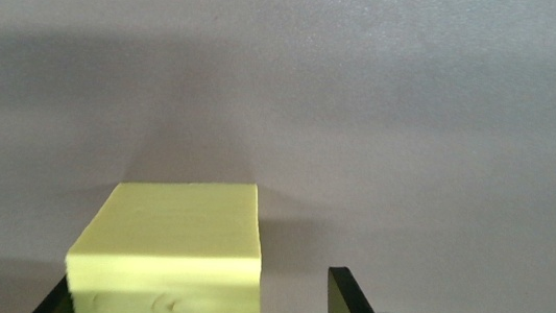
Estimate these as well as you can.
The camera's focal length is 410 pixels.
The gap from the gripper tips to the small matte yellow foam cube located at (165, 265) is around 4.7 centimeters.
